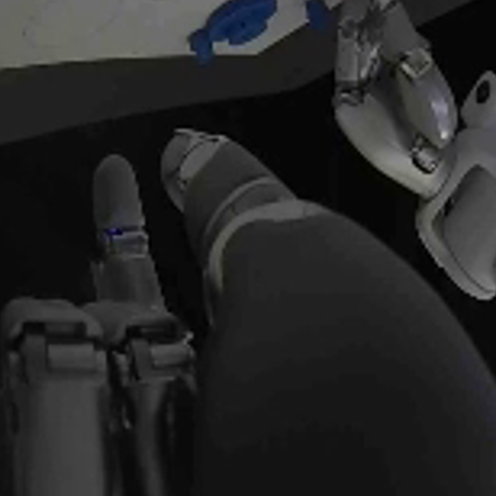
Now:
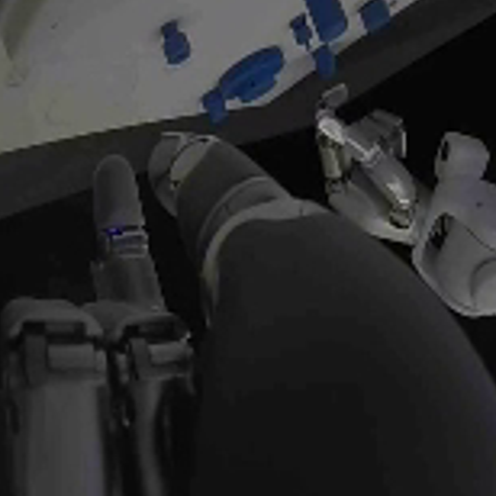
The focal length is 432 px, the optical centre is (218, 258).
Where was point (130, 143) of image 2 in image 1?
[112, 80]
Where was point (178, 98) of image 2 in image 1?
[165, 33]
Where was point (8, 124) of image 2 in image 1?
out of view
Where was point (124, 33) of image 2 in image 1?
out of view
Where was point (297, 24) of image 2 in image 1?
out of view
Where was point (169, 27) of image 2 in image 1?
out of view
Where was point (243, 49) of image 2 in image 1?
out of view
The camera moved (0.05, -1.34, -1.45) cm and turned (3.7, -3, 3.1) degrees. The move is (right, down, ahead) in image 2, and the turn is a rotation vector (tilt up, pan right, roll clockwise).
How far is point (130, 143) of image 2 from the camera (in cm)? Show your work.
Match in image 1: (112, 80)
Lens distortion: too large to triangulate
Depth by eye ≈ 41.5 cm
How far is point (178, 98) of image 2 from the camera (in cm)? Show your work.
Match in image 1: (165, 33)
Lens distortion: too large to triangulate
Depth by eye ≈ 34.9 cm
